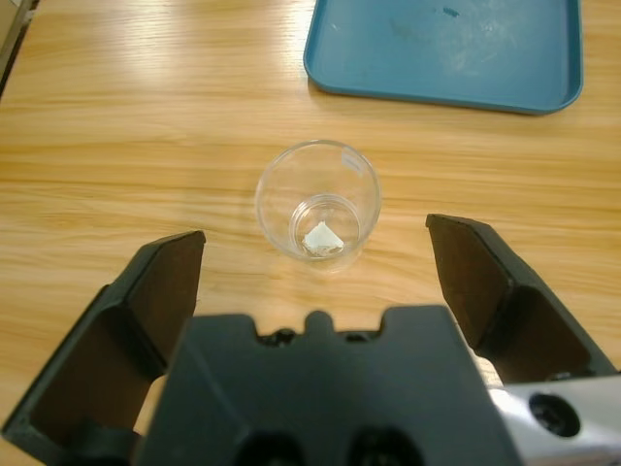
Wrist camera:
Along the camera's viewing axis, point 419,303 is nine inches out.
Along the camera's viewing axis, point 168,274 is four inches out.
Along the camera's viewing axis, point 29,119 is twelve inches out.
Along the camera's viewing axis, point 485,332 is three inches out.
